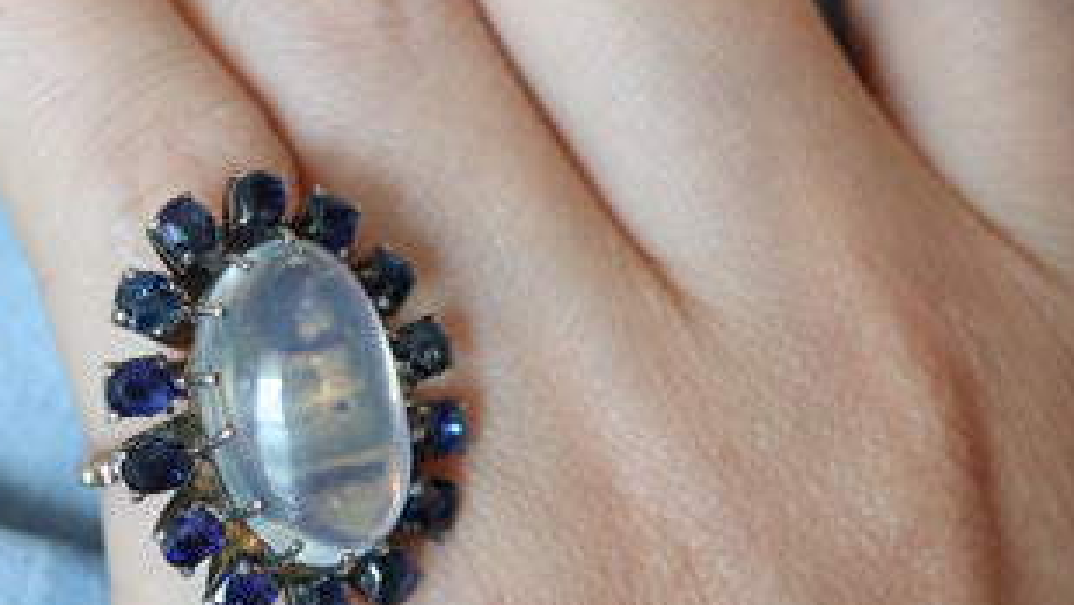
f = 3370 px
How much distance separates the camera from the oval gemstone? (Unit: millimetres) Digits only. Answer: 231
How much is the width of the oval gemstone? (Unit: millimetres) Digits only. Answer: 14
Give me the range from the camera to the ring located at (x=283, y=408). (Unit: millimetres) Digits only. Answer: 231
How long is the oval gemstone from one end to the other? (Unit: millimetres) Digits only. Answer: 22
